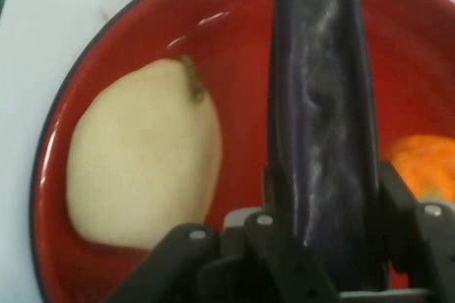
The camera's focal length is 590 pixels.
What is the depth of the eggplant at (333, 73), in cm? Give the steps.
Actual size: about 2.8 cm
Edge pixels: (270, 78), (370, 71)
Size in the image = sqrt((370 - 270)^2 + (78 - 71)^2) = 100 px
Distance = focal length * actual size / size in the image = 590 * 2.8 / 100 = 16.5 cm
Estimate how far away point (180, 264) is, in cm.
12.0
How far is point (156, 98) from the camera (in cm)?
26.2
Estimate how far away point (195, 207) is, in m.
0.26
